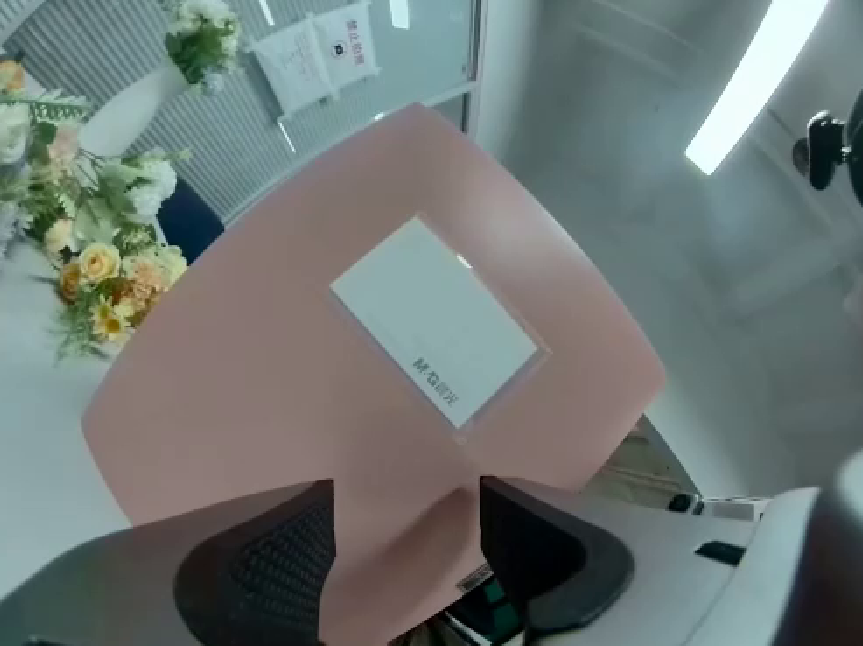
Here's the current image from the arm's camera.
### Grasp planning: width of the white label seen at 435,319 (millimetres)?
56 millimetres.

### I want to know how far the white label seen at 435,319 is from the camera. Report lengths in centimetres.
11.9 centimetres.

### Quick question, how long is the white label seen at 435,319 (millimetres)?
89 millimetres.

